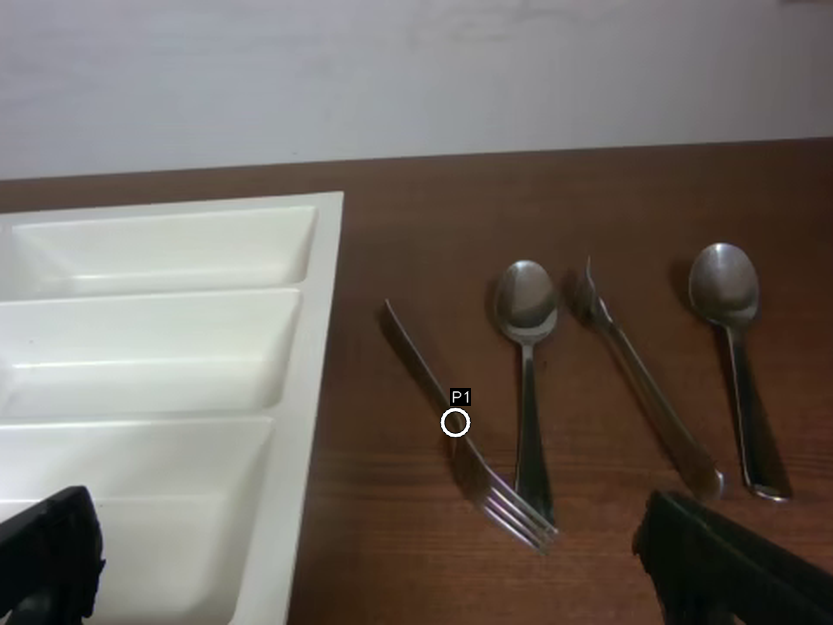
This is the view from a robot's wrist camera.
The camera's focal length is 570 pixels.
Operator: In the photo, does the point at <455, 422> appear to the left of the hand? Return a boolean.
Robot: false
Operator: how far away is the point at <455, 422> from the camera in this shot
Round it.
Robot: The point at <455, 422> sits about 31 cm away.
